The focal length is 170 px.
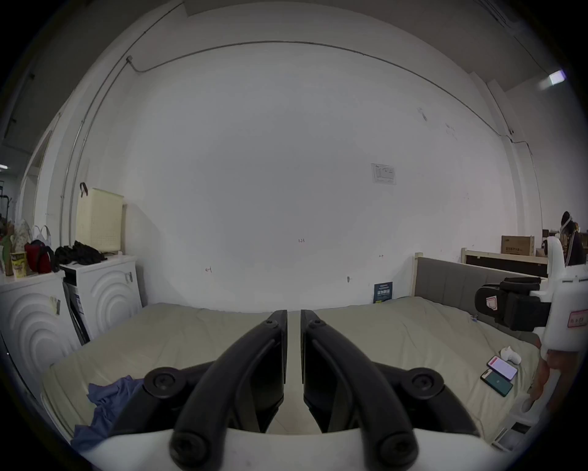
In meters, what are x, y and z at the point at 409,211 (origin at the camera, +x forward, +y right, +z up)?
(1.225, 0.954, 0.204)

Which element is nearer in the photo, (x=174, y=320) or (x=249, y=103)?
(x=174, y=320)

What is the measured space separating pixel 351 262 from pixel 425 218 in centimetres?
82.0

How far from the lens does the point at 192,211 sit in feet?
3.582

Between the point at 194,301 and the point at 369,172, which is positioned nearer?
the point at 194,301

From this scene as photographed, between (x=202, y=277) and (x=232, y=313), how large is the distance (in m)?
0.335

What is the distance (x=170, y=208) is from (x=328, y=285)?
1281 mm

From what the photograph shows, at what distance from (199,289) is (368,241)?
127.4 centimetres

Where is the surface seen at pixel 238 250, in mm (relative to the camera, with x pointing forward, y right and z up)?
(1117, -371, -98)

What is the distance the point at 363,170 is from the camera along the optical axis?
119.8cm

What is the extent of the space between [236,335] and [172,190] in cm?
110.1

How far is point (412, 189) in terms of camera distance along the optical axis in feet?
4.028

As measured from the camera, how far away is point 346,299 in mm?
1177

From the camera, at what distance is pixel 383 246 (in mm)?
1209

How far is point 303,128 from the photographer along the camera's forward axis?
115.9 cm

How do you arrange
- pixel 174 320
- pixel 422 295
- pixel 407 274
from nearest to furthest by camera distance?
pixel 174 320 < pixel 422 295 < pixel 407 274

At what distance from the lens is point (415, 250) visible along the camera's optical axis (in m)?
1.225

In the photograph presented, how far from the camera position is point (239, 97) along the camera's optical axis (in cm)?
111.0

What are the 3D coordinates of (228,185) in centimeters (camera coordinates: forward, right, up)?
(111.4, -45.2, 35.2)

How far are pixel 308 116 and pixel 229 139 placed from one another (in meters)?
0.637

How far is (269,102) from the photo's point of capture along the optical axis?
3.718 feet

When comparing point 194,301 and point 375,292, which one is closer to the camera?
point 194,301

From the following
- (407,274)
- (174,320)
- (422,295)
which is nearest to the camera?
(174,320)
